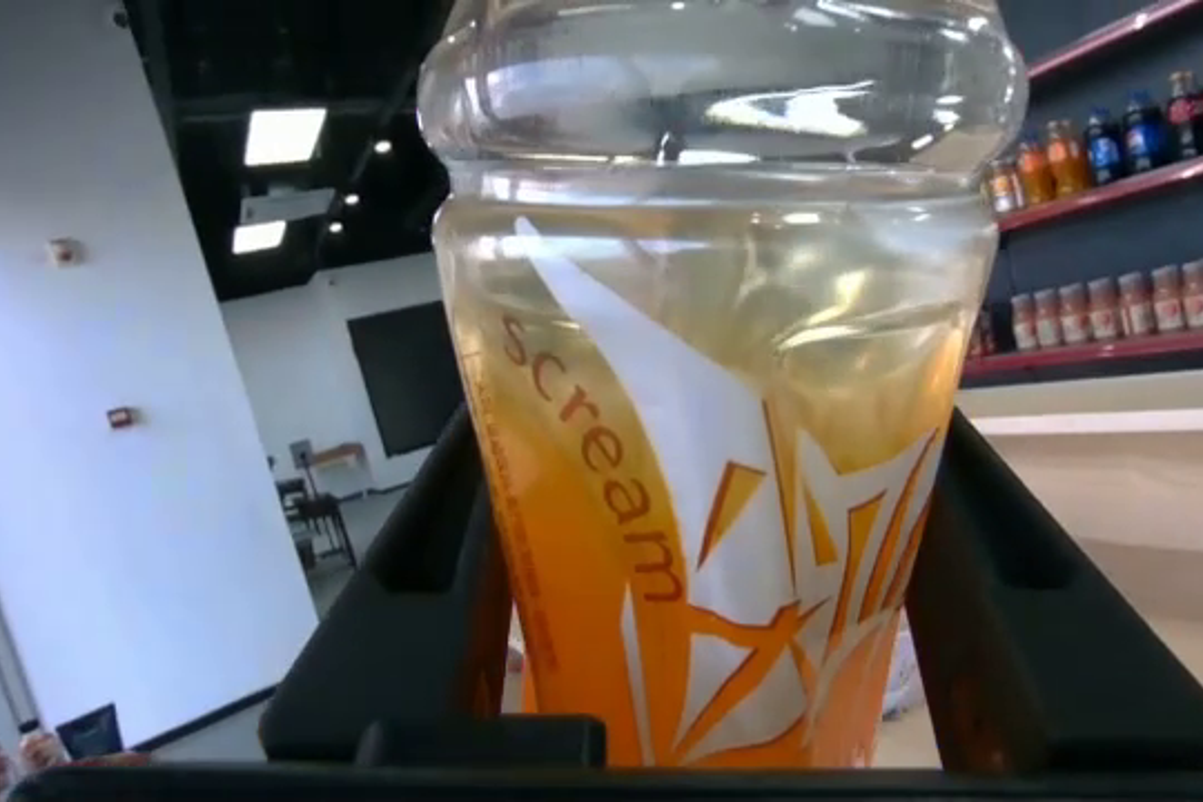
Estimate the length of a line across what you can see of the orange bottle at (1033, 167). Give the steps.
Actual span ≈ 19.8 cm
Edge pixels: (1027, 137), (1041, 202)
Span in pixels = √((1041 - 1027)² + (202 - 137)²) = 66 px
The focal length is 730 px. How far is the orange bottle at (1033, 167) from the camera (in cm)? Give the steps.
Distance from the camera = focal length × actual span / span in pixels = 730 × 19.8 / 66 = 219.0 cm
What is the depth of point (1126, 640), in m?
0.074
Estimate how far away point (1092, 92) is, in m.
2.043
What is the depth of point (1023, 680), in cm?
7.0
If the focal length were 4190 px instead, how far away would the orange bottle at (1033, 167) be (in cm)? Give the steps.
Distance from the camera = focal length × actual span / span in pixels = 4190 × 19.8 / 66 = 1257.0 cm
